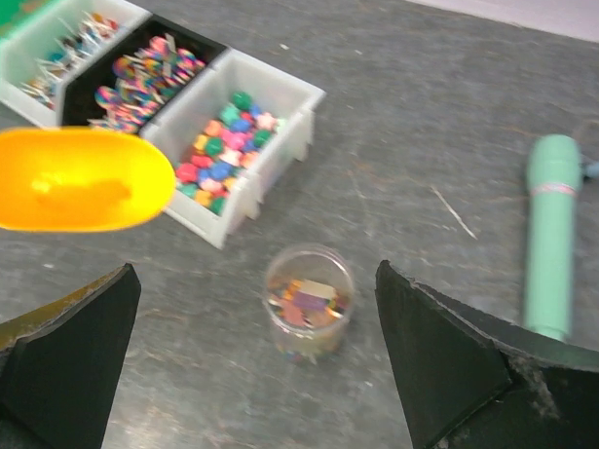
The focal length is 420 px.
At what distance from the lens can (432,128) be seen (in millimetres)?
499

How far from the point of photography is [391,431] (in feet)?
1.146

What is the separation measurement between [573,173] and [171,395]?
42.4 cm

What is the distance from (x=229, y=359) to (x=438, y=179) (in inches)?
11.26

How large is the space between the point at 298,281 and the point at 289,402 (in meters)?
0.121

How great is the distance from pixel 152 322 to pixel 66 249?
0.425ft

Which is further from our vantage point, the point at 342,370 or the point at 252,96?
the point at 252,96

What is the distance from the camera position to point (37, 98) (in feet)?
1.595

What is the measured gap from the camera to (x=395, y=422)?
353 mm

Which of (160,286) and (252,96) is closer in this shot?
(160,286)

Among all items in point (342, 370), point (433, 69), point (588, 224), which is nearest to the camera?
point (342, 370)

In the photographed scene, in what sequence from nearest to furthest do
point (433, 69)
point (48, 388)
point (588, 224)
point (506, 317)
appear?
point (48, 388)
point (506, 317)
point (588, 224)
point (433, 69)

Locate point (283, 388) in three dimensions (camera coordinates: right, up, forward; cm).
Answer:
(-1.4, -14.2, 36.3)

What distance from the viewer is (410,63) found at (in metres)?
0.549

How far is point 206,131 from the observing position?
18.40 inches

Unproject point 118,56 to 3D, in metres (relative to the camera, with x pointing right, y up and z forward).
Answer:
(-0.207, 0.192, 0.462)

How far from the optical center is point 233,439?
0.343 meters

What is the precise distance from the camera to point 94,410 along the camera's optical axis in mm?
106

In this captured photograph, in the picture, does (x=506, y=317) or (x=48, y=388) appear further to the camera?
(x=506, y=317)

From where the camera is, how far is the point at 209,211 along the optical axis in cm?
39.3

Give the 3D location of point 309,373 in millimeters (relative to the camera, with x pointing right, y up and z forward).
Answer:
(8, -130, 369)

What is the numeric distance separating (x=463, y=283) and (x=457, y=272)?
1.2 centimetres

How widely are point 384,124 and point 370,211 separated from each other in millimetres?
120
